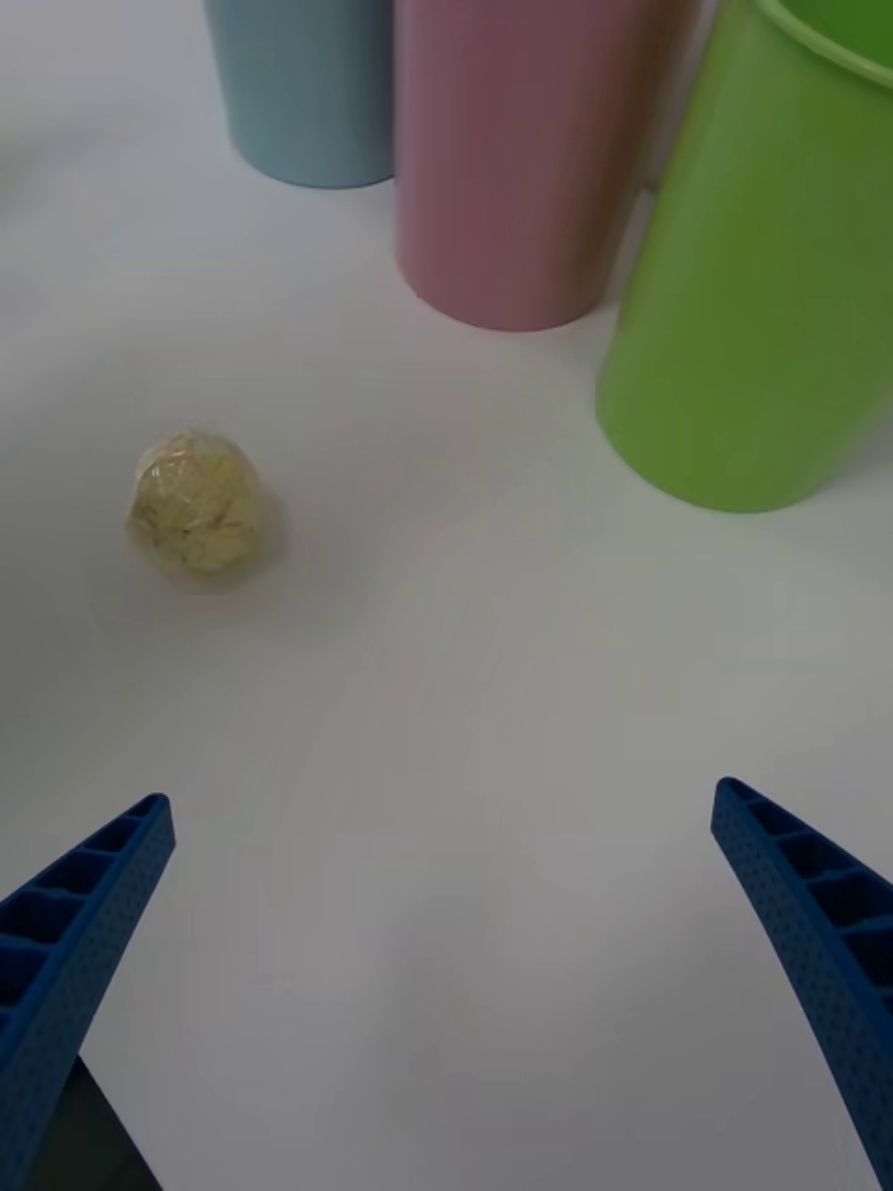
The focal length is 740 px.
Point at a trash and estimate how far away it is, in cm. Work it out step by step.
Pixel: (201, 507)
Edges: (187, 573), (216, 436)
Size in pixels = sqrt((216 - 187)**2 + (573 - 436)**2) = 140 px
True size ~ 6.6 cm
Depth = focal length * true size / size in pixels = 740 * 6.6 / 140 = 34.9 cm
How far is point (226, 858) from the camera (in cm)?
31.0
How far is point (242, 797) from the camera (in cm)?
32.2
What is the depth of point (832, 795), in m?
0.34
